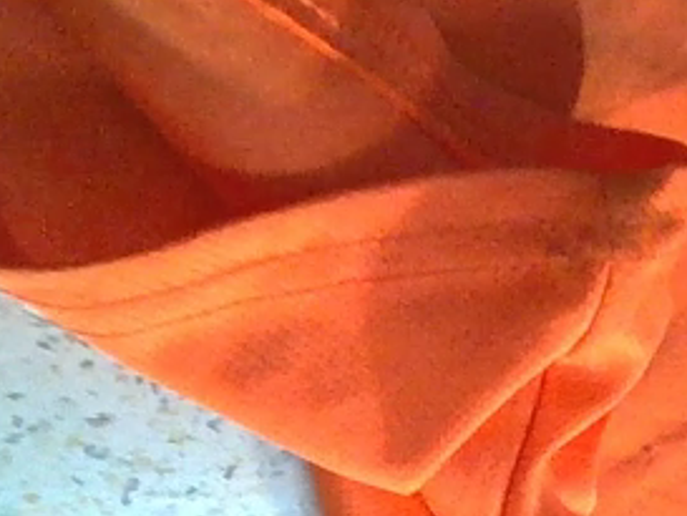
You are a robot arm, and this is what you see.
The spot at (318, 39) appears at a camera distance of 14.3 centimeters.
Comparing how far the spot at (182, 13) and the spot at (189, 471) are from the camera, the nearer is the spot at (182, 13).
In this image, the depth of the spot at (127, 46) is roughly 14.1 centimeters.
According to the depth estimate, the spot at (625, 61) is 19.5 centimeters from the camera.
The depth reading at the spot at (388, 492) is 18.0 centimeters.
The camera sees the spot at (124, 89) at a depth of 15.0 centimeters.
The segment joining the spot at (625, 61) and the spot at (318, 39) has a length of 8.0 centimeters.
